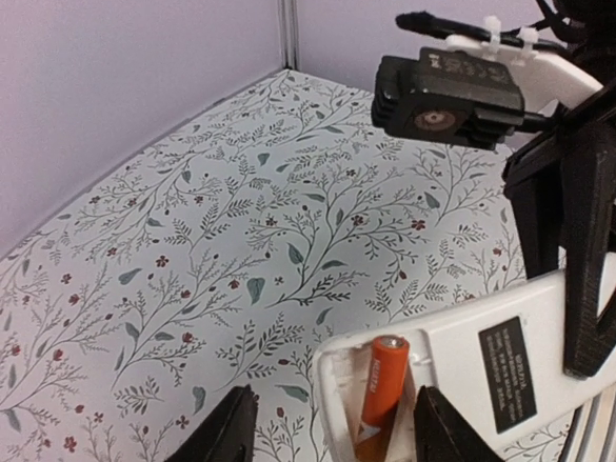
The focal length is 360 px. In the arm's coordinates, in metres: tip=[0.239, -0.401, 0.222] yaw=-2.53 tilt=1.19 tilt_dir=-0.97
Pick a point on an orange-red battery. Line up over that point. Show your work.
Orange-red battery: at (386, 363)
Going straight down, the gripper lands at: (334, 410)
Error right in the picture ≈ 0.014 m
Error up in the picture ≈ 0.009 m
Picture right, in the arm's axes = (cos(yaw), sin(yaw)) = (cos(-2.53), sin(-2.53)) = (-0.819, -0.574)
Picture up, in the arm's axes = (-sin(yaw), cos(yaw)) = (0.574, -0.819)
Move = error right · picture right + error up · picture up = 0.014 · (-0.819, -0.574) + 0.009 · (0.574, -0.819) = (-0.006, -0.015) m
Goal = tip + move = (0.239, -0.401) + (-0.006, -0.015) = (0.233, -0.416) m
Length of the move = √((-0.006)² + (-0.015)²) = 0.016 m
Lined up already (within 0.02 m)? 0.016 < 0.02, so yes
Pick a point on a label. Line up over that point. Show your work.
Label: at (501, 342)
Going straight down, the gripper lands at: (334, 410)
Error right in the picture ≈ 0.052 m
Error up in the picture ≈ 0.017 m
Picture right, in the arm's axes = (cos(yaw), sin(yaw)) = (cos(-2.53), sin(-2.53)) = (-0.819, -0.574)
Picture up, in the arm's axes = (-sin(yaw), cos(yaw)) = (0.574, -0.819)
Move = error right · picture right + error up · picture up = 0.052 · (-0.819, -0.574) + 0.017 · (0.574, -0.819) = (-0.033, -0.044) m
Goal = tip + move = (0.239, -0.401) + (-0.033, -0.044) = (0.206, -0.445) m
Length of the move = √((-0.033)² + (-0.044)²) = 0.055 m
Lined up already (within 0.02 m)? 0.055 ≥ 0.02, so no
